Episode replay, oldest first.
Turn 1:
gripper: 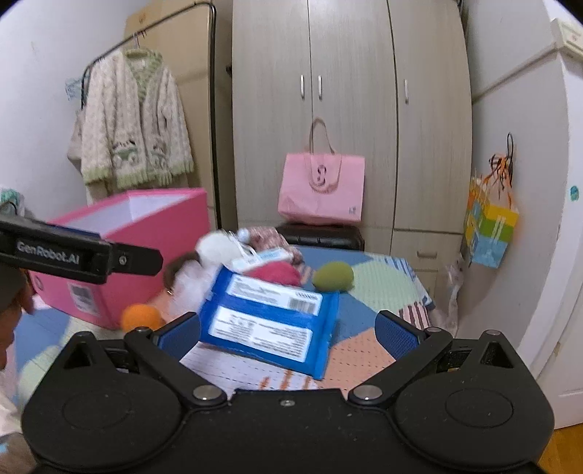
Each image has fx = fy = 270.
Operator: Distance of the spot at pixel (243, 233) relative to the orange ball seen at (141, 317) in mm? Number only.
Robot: 179
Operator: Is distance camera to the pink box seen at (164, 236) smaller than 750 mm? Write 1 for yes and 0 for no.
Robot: 1
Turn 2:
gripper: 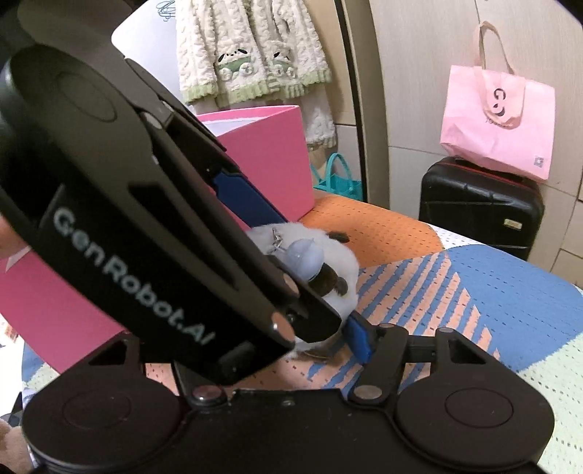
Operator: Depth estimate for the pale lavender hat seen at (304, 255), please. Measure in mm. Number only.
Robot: 119
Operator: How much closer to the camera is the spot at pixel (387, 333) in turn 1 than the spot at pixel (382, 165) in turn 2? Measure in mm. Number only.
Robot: 881
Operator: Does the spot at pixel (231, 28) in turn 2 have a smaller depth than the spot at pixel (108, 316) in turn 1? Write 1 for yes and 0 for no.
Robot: 0
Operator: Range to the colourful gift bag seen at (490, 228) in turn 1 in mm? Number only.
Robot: 622
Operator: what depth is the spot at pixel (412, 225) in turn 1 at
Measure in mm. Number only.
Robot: 1088
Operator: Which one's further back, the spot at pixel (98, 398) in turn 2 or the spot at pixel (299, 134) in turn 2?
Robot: spot at pixel (299, 134) in turn 2
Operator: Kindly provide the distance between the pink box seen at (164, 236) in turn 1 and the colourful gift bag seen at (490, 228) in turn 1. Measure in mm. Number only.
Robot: 807
